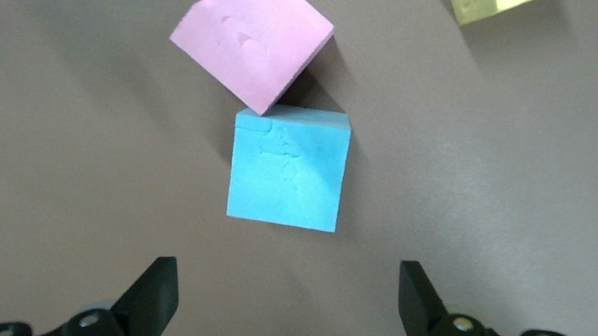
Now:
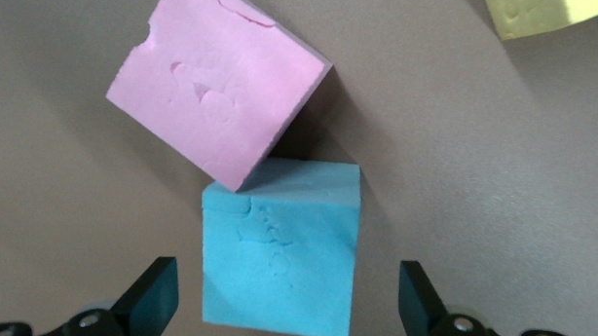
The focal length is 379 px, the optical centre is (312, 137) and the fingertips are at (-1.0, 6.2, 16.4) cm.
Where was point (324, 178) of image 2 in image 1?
[322, 117]
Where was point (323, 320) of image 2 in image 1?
[318, 216]
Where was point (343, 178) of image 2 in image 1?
[336, 118]
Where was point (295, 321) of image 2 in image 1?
[297, 216]
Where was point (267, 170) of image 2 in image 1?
[278, 109]
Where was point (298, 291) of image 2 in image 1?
[301, 192]
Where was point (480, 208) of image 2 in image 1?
[436, 153]
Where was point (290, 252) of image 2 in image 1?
[297, 162]
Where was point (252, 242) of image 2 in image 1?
[270, 153]
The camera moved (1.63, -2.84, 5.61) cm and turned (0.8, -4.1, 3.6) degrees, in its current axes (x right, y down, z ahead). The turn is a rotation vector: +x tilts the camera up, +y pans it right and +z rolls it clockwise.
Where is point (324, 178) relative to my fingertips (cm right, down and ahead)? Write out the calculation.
Match in image 1: (322, 117)
Lens distortion: small
With the camera's turn undone = (322, 117) rotated by (-0.8, 4.1, -3.6) degrees = (348, 121)
Shift in y = 121 - 178 = -57 px
Pixels from centre = 121 - 137 = -16 px
Depth = (focal length * move down - pixels from centre * move ahead) / shift = (379 * (-2.84) - (-16) * 5.61) / (-57) = (-1076.36 - (-89.76)) / (-57) = -986.6 / (-57) = 17.3 cm
Right of the camera = (x - centre x) * depth / focal length = (324 - 312) * 17.3 / 379 = 0.5 cm
Down from the camera = (y - centre y) * depth / focal length = (178 - 137) * 17.3 / 379 = 1.9 cm
Offset = (right, down, depth) - fingertips = (0.5, 1.9, 17.3) - (-1.0, 6.2, 16.4) = (1.5, -4.3, 0.9) cm
Between the fingers? no
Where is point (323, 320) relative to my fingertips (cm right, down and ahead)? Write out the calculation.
Match in image 1: (318, 216)
Lens distortion: small
With the camera's turn undone = (318, 216) rotated by (-0.8, 4.1, -3.6) degrees = (350, 220)
Shift in y = 220 - 320 = -100 px
Pixels from centre = 220 - 137 = 83 px
Depth = (focal length * move down - pixels from centre * move ahead) / shift = (379 * (-2.84) - 83 * 5.61) / (-100) = (-1076.36 - 465.63) / (-100) = -1541.99 / (-100) = 15.4 cm
Right of the camera = (x - centre x) * depth / focal length = (323 - 312) * 15.4 / 379 = 0.4 cm
Down from the camera = (y - centre y) * depth / focal length = (320 - 137) * 15.4 / 379 = 7.4 cm
Offset = (right, down, depth) - fingertips = (0.4, 7.4, 15.4) - (-1.0, 6.2, 16.4) = (1.4, 1.2, -1.0) cm
Between the fingers? maybe
